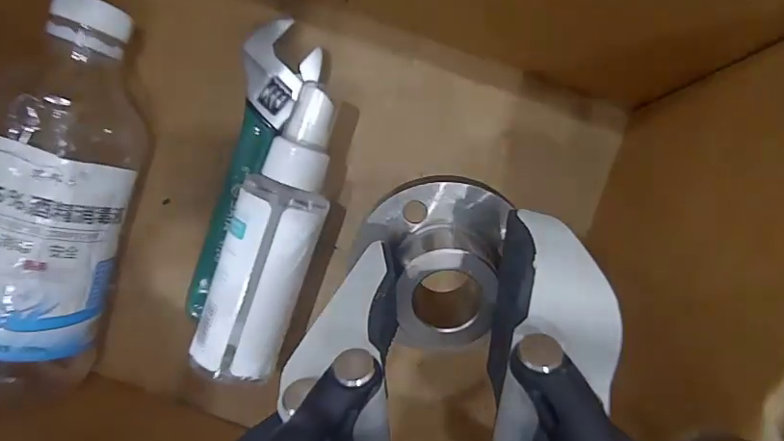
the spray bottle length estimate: 13.9cm
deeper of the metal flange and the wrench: the wrench
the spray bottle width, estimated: 3.8cm
